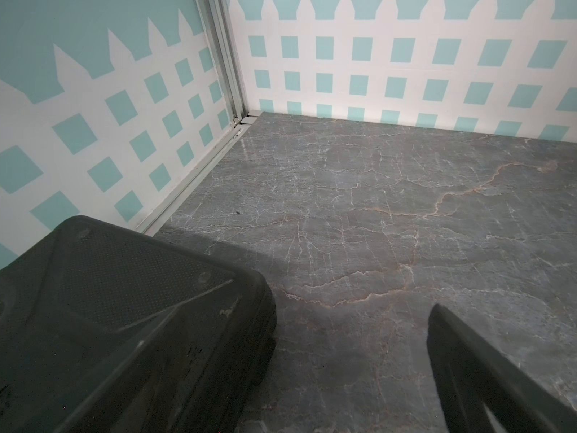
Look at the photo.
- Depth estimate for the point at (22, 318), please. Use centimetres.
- The depth is 15.7cm.
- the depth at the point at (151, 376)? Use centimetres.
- Its depth is about 7.7cm.
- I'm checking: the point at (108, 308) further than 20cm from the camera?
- No.
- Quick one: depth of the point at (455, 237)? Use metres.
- The camera is 0.238m from the point at (455, 237).
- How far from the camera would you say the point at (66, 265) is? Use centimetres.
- I'd estimate 18.3cm.
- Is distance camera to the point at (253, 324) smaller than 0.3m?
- Yes.
